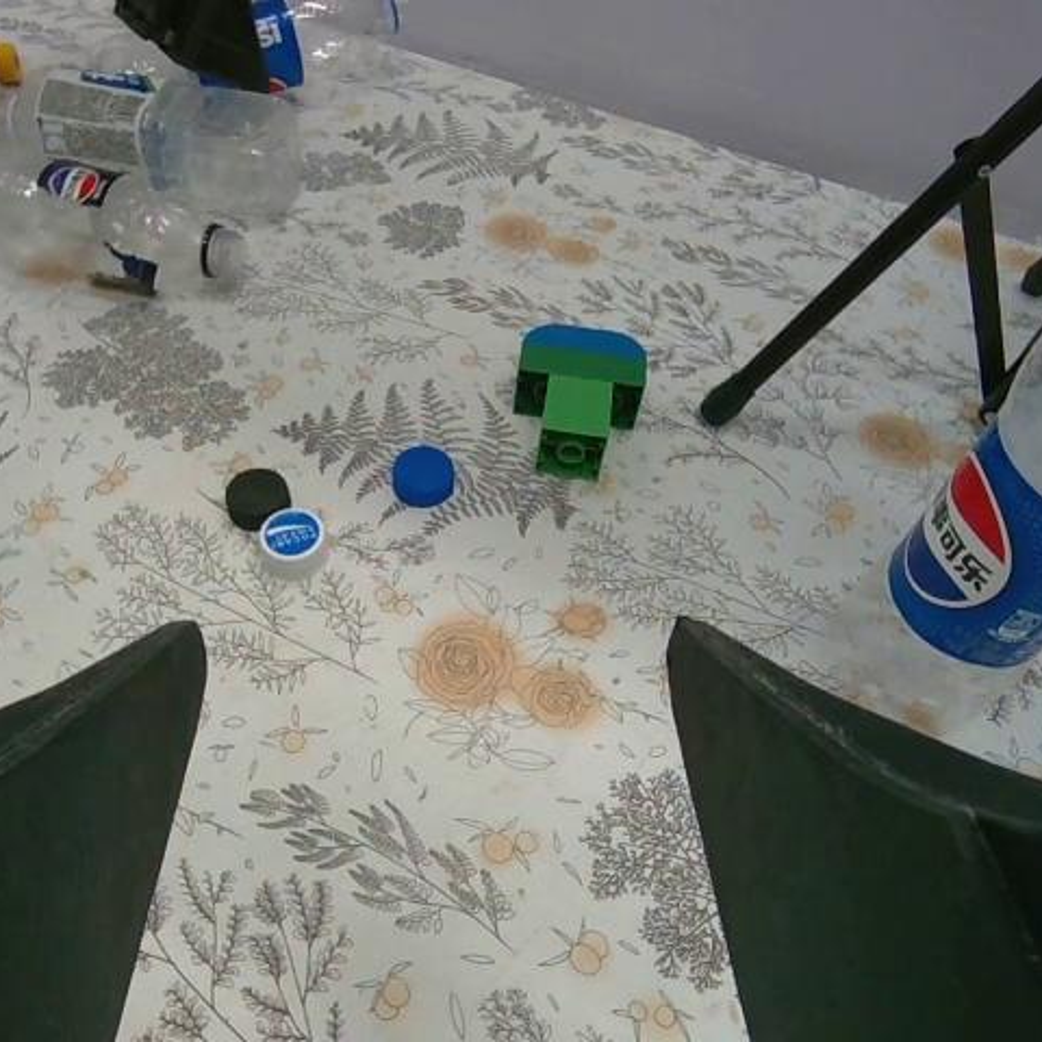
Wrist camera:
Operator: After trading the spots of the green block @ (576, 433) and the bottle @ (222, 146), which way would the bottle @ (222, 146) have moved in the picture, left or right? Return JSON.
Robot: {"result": "right"}
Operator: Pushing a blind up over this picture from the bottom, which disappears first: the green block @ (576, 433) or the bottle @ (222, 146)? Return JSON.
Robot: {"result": "the green block"}
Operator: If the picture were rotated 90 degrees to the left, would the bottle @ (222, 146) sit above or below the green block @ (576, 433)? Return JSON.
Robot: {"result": "below"}
